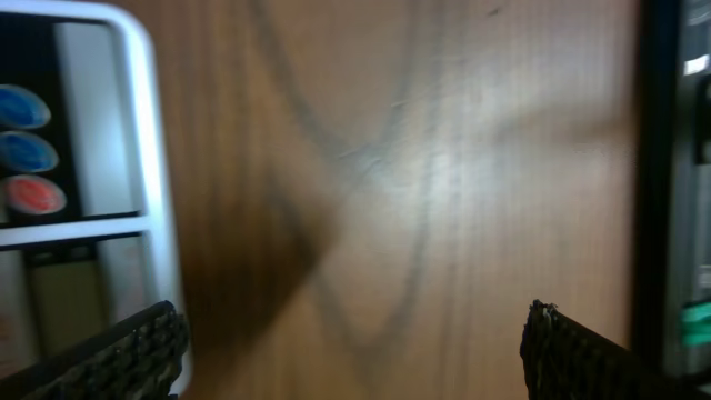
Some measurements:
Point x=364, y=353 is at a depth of 18.1 centimeters.
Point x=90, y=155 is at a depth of 12.5 centimeters.
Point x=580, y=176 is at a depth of 19.8 centimeters.
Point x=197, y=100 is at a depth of 14.7 centimeters.
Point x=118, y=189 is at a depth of 13.0 centimeters.
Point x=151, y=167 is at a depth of 13.3 centimeters.
